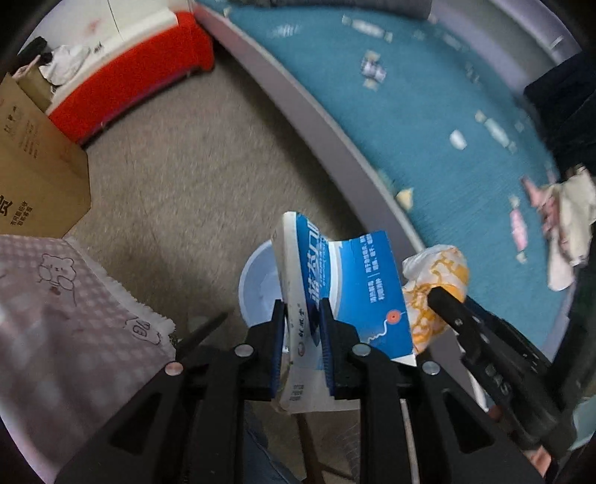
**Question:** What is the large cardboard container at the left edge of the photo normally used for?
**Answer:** It is normally used for packing, storing or transporting goods.

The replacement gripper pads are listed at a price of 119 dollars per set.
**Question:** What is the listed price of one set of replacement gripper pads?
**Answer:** 119 dollars

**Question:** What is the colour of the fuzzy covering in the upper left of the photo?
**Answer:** Bright red

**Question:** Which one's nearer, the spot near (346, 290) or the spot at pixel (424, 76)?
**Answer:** Between the spot near (346, 290) and the spot at pixel (424, 76), the one more in the foreground is the spot near (346, 290).

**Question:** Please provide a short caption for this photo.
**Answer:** A black gripper holds a blue and white packet above a floor, beside a teal surface scattered with small wrapped items.

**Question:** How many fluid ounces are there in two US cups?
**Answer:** 16 fluid ounces

